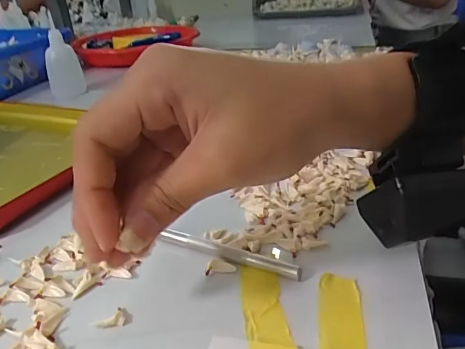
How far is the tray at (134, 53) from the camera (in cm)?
74.4
